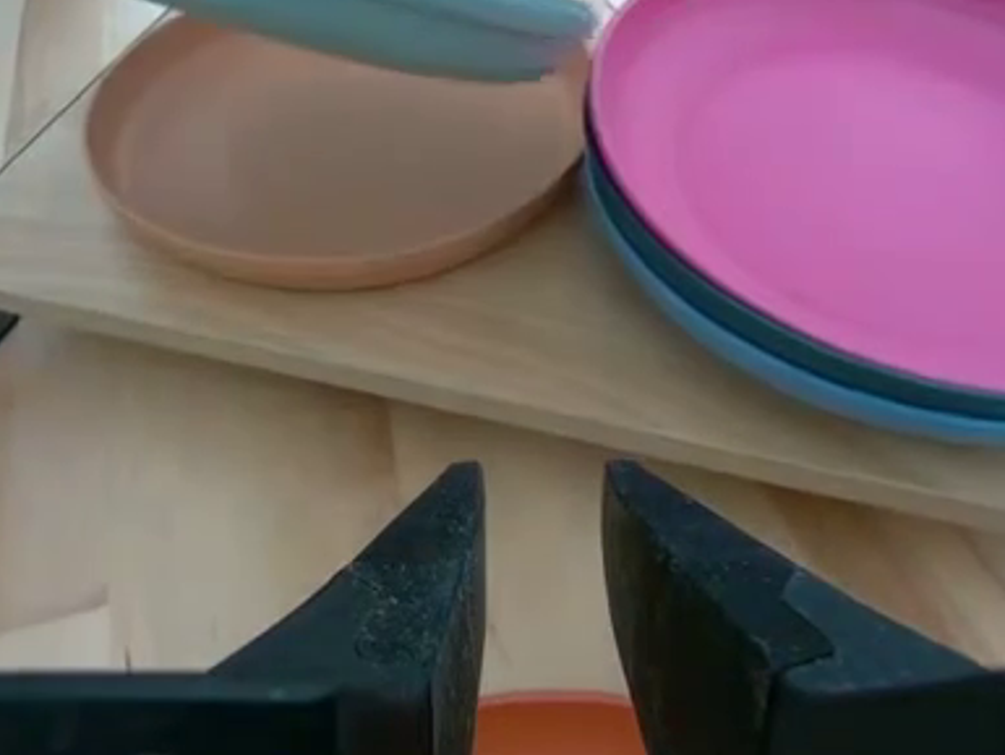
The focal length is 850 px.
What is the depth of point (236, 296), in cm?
27.3
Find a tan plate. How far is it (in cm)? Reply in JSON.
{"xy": [330, 173], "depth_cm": 31.5}
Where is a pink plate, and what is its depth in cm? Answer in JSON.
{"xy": [914, 147], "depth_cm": 27.2}
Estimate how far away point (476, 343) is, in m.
0.261
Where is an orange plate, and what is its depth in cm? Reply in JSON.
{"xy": [557, 748], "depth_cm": 22.6}
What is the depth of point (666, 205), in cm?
24.8
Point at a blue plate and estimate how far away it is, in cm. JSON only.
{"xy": [891, 416], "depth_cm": 20.4}
